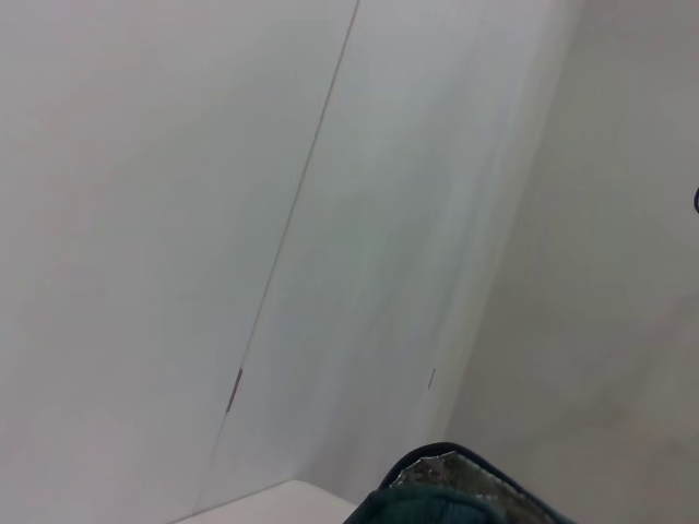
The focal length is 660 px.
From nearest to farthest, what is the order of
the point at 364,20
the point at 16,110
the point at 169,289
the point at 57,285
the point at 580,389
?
1. the point at 16,110
2. the point at 57,285
3. the point at 169,289
4. the point at 364,20
5. the point at 580,389

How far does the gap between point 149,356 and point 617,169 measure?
132.6cm

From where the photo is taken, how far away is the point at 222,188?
51.7 centimetres

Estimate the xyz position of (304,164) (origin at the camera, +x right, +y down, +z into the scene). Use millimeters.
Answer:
(-35, -94, 620)

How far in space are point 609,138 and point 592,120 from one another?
5.9cm

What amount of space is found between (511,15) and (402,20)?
0.44m

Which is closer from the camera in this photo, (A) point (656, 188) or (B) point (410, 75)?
(B) point (410, 75)

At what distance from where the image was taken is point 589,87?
1587 millimetres

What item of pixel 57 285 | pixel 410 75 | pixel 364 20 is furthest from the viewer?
pixel 410 75

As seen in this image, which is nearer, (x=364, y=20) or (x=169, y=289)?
(x=169, y=289)

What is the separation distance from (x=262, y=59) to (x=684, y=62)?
1.33 m

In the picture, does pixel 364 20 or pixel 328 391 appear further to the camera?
pixel 328 391

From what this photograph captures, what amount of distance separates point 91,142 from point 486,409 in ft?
4.39

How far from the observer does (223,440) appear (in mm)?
635

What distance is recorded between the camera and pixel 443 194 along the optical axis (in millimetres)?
1026

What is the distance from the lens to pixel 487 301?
1600 mm

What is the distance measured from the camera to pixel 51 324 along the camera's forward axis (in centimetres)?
40.5

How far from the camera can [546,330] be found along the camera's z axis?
1542 mm

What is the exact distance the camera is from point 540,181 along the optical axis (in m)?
1.60

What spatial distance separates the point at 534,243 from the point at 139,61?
1.31 metres

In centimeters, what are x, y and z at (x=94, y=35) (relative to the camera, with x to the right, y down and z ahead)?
(-13.7, -12.8, 37.3)

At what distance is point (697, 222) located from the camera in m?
1.46

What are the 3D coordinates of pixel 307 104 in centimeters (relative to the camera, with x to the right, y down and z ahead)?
(-3.1, -14.4, 59.6)
